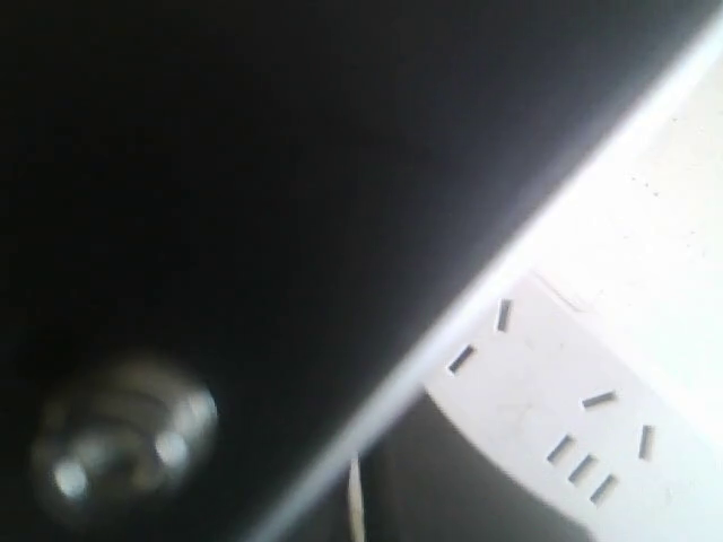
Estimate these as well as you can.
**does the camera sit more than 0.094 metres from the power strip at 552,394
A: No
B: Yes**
B

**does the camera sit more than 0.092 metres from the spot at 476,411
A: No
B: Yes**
B

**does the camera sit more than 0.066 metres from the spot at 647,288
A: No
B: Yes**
B

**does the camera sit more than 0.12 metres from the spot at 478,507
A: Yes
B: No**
B

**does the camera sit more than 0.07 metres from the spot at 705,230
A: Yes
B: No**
A

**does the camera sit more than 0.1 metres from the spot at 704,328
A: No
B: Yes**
B

